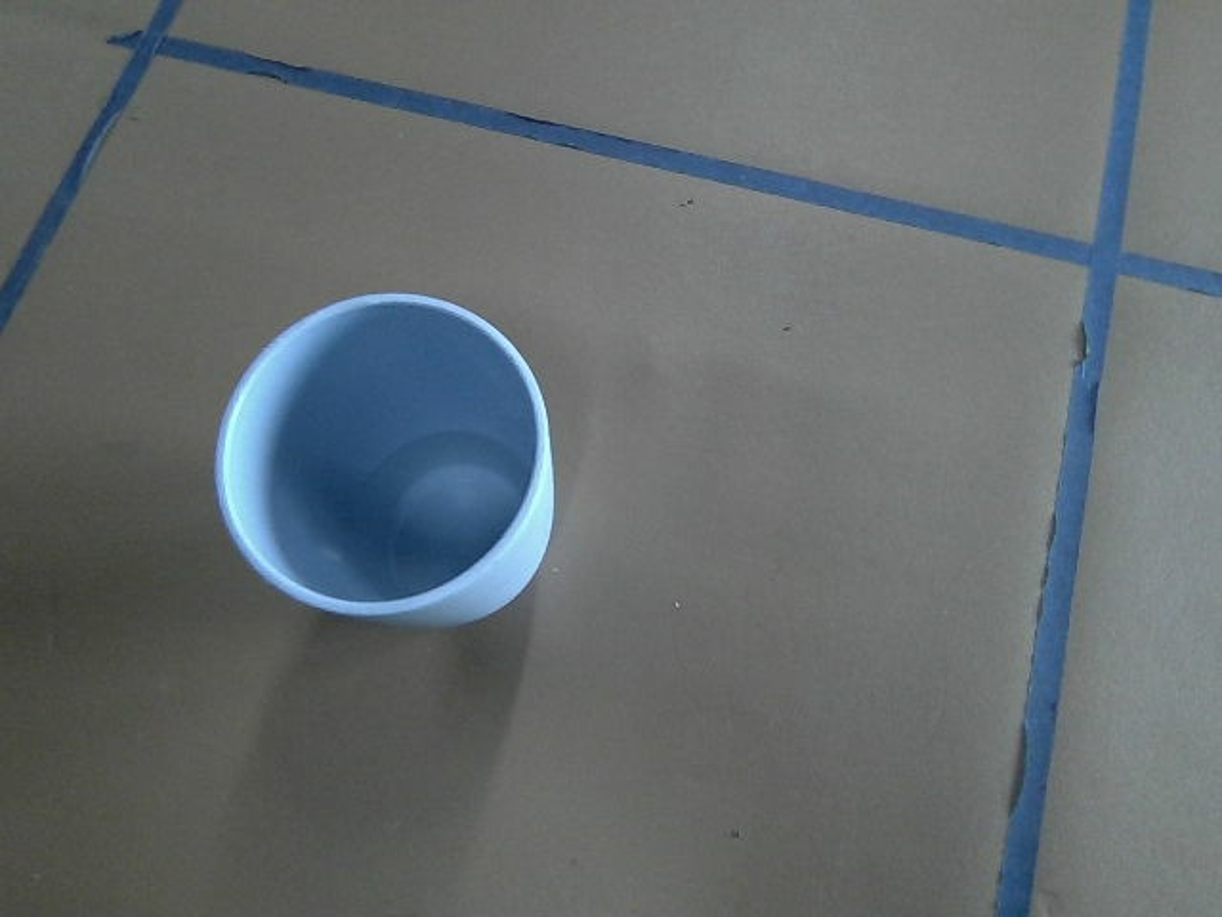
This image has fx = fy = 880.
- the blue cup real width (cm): 8.0
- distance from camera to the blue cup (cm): 29.4
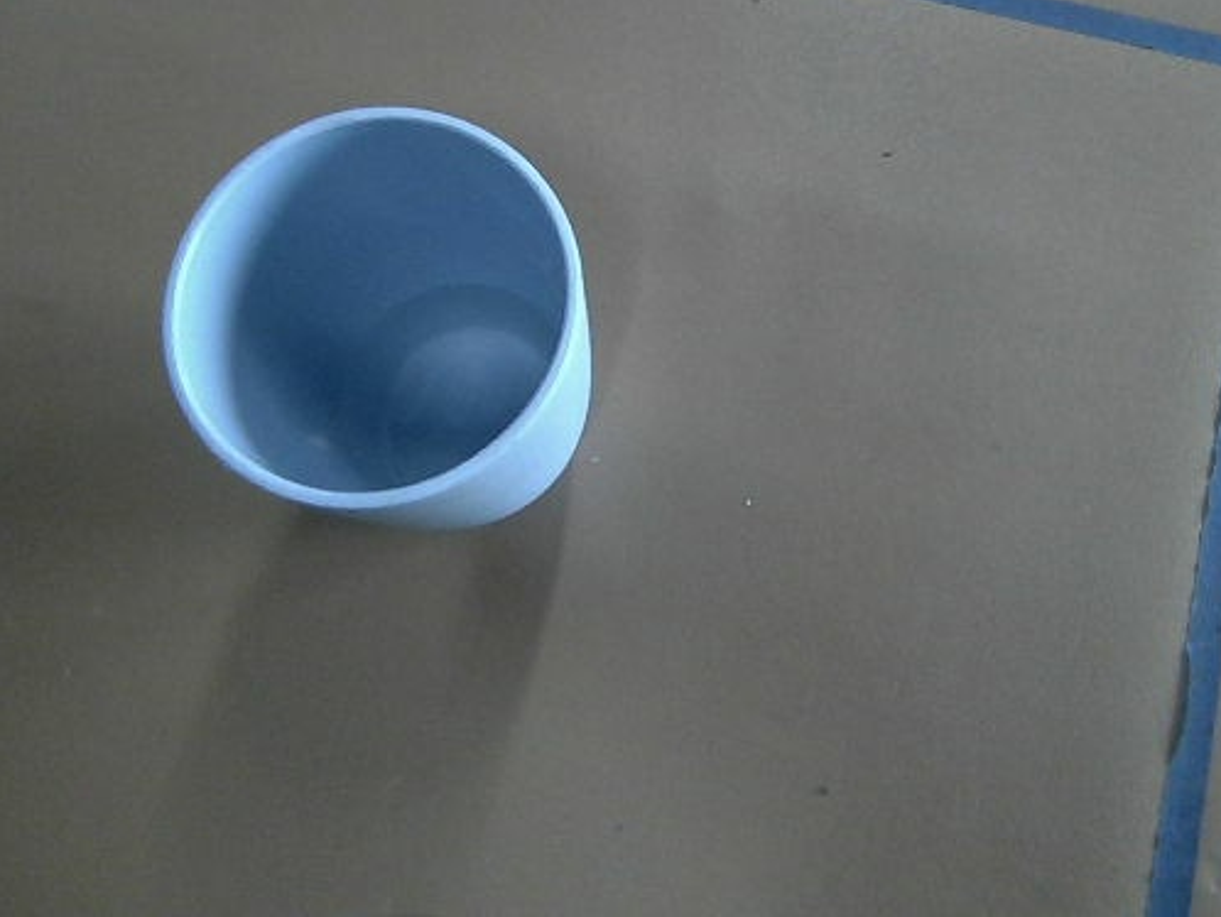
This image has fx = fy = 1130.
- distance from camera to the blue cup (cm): 30.2
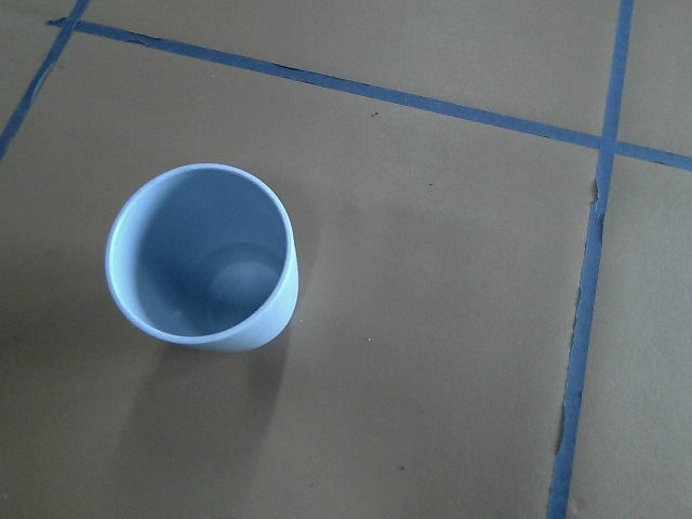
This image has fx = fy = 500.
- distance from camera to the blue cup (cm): 30.0
